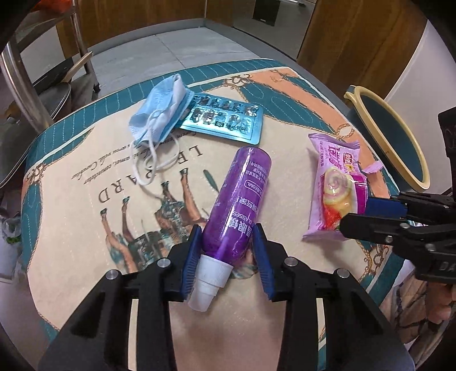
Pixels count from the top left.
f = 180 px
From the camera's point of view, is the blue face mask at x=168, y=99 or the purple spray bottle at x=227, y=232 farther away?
The blue face mask is more distant.

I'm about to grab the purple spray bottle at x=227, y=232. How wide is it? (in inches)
1.1 in, roughly.

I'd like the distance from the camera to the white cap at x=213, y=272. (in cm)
Approximately 9.7 cm.

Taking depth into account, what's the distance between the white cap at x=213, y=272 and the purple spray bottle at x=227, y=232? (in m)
About 0.026 m apart.

